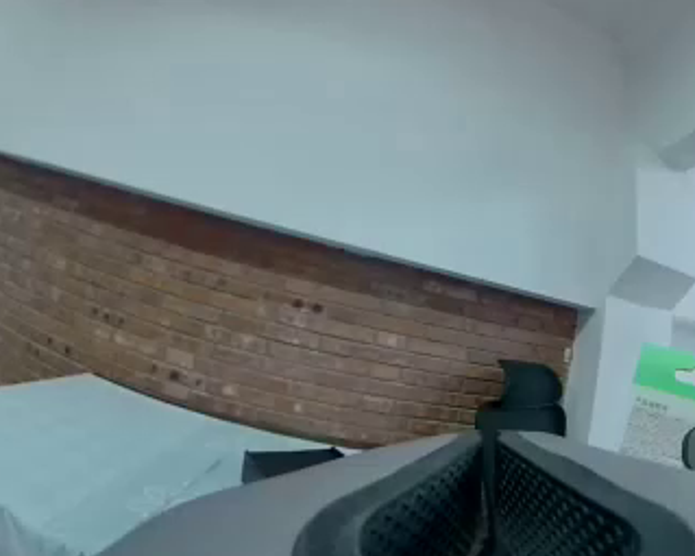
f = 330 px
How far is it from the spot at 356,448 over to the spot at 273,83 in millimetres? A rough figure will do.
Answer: 1346 mm.
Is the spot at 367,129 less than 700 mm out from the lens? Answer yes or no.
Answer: No.
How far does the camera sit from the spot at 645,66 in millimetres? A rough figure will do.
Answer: 1020 mm.
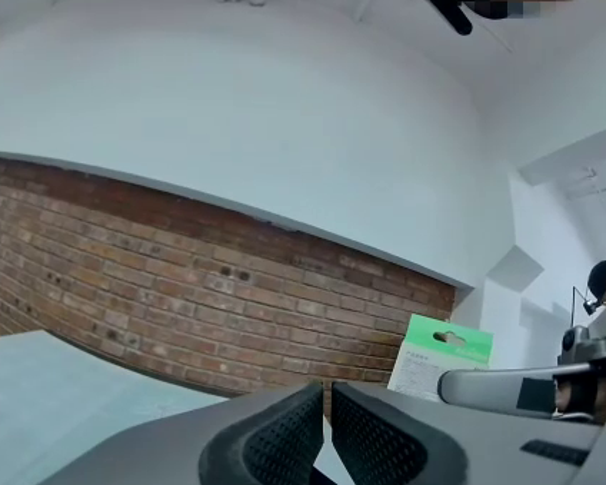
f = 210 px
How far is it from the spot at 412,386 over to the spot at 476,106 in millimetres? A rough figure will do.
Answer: 2113 mm.
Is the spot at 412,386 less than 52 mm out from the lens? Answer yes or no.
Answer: No.
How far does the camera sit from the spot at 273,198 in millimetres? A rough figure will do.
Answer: 742 mm.
